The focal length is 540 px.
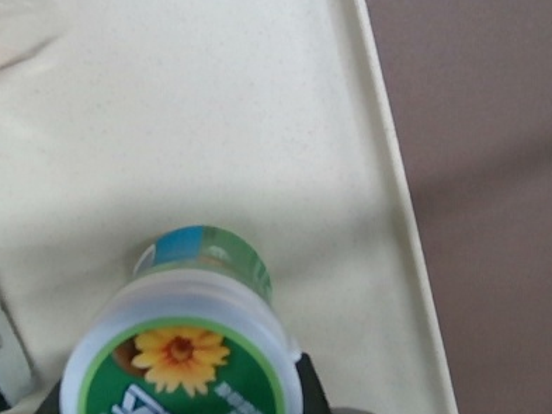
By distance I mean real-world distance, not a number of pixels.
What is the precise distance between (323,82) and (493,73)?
0.201 ft

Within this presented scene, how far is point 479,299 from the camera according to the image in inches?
8.34

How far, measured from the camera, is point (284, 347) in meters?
0.121

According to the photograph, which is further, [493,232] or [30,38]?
[493,232]

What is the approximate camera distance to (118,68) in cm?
18.6

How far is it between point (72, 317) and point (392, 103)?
143mm

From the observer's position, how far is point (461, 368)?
0.216 m

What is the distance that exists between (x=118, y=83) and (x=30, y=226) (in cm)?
6.2

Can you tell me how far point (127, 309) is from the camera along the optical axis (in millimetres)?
116

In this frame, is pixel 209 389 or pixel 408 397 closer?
pixel 209 389

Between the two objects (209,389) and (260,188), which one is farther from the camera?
(260,188)

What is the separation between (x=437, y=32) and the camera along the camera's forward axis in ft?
0.637

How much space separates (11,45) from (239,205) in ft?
0.324

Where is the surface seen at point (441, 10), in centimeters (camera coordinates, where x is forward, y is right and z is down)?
(19.3, 5.8, -6.9)

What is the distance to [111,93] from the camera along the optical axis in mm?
187

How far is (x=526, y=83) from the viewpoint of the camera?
0.654 ft

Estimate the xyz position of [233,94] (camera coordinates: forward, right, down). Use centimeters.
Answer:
(19.1, -1.5, -4.0)

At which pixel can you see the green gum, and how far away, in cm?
[183, 410], 11.8 cm
